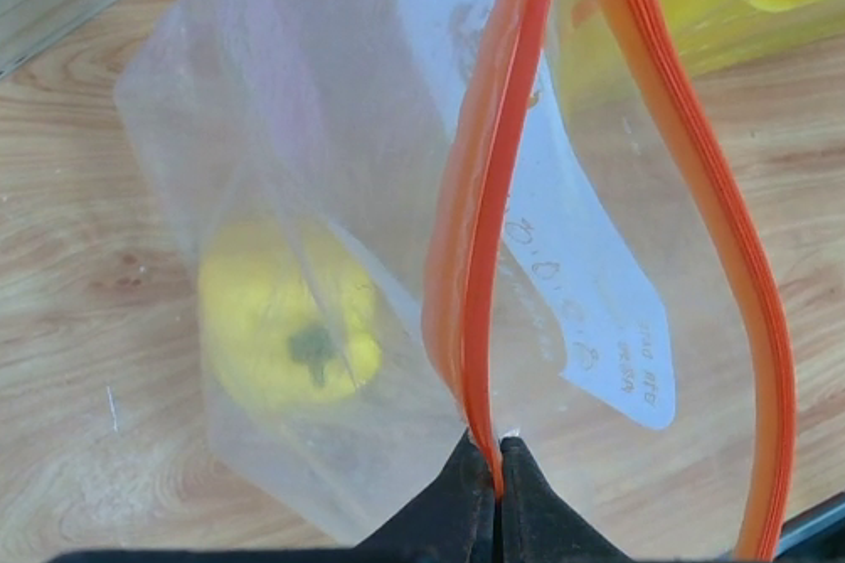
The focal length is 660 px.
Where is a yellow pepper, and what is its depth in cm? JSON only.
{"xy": [275, 354], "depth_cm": 33.1}
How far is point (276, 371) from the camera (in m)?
0.332
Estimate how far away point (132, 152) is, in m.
0.320
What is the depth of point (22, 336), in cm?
30.1
